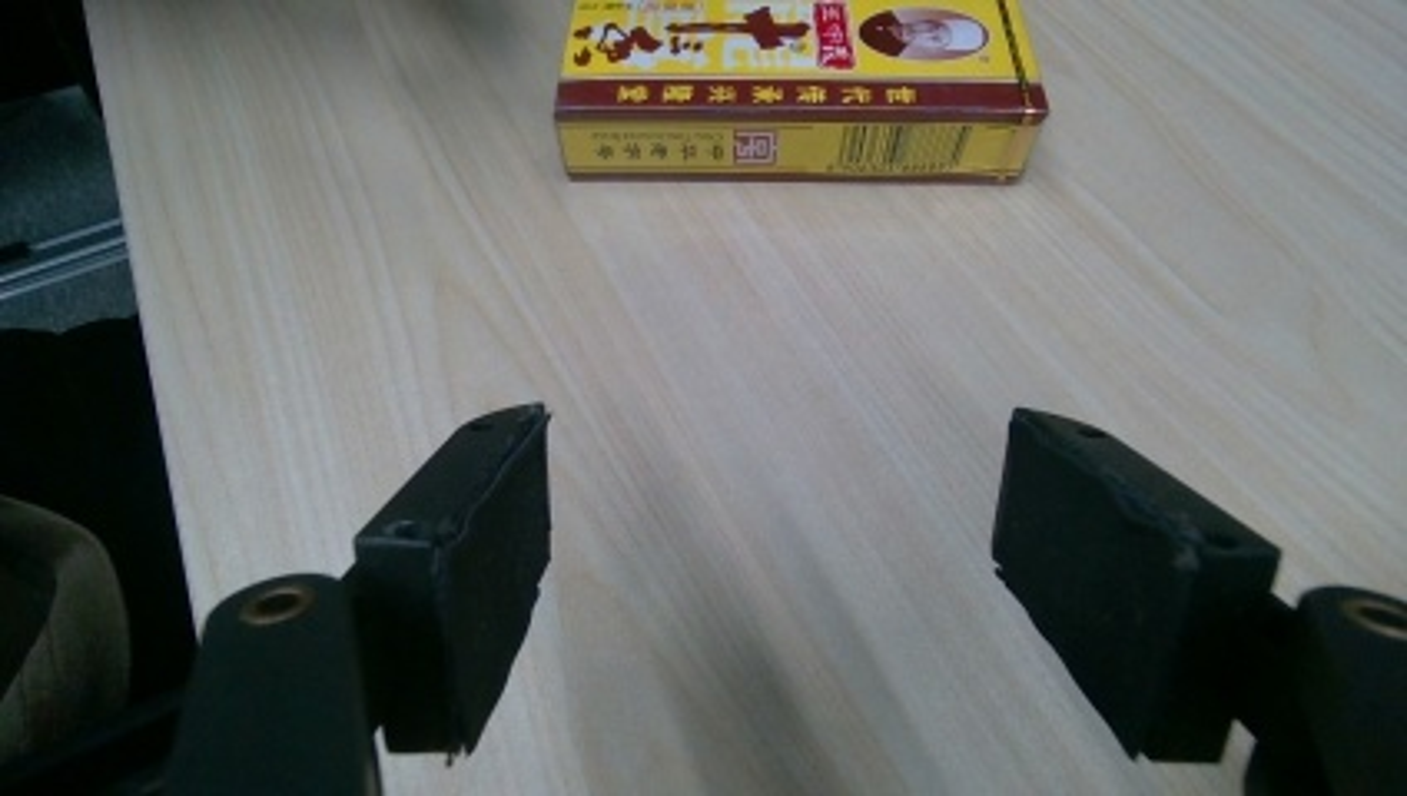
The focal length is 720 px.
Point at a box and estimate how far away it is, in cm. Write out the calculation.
Pixel: (798, 81)
Opposite edges: (559, 91), (1043, 91)
Apparent size = 1043 − 559 = 484 px
Actual size ≈ 11.9 cm
Distance from the camera = focal length × actual size / apparent size = 720 × 11.9 / 484 = 17.7 cm
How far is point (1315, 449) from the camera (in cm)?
15.3
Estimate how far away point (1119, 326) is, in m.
0.169
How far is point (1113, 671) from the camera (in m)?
0.075
